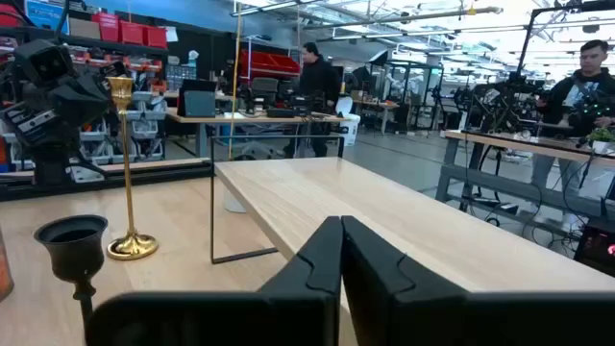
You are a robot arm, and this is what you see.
The approach depth from the fingertips to the small black stemmed holder at column 69, row 235 is about 56 millimetres.
With the gripper as reference, the small black stemmed holder at column 69, row 235 sits to the left.
